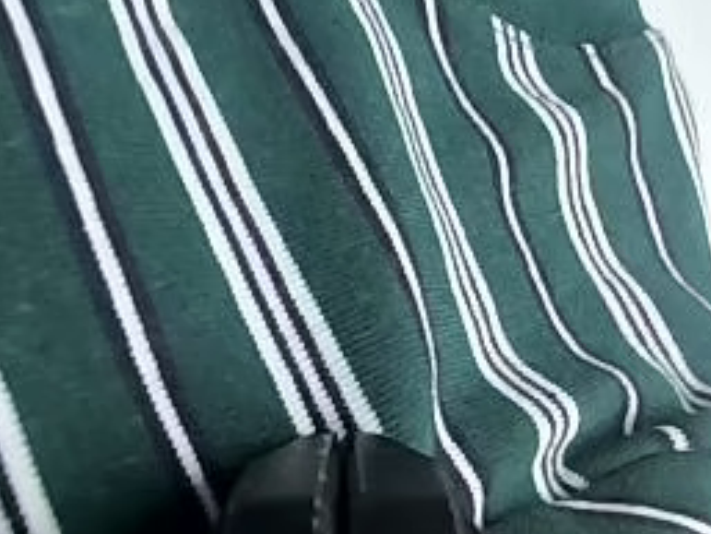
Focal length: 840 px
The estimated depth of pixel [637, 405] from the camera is 14.5 cm.
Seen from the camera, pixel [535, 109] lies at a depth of 17.7 cm.
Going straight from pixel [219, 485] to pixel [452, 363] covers 4.7 cm.
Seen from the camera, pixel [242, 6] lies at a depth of 13.4 cm.
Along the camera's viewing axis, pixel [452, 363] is 12.3 cm out.
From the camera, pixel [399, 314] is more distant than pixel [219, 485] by 3.1 cm.
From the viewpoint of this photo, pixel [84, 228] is 9.4 cm away.
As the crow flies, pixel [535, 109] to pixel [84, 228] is 10.9 cm.
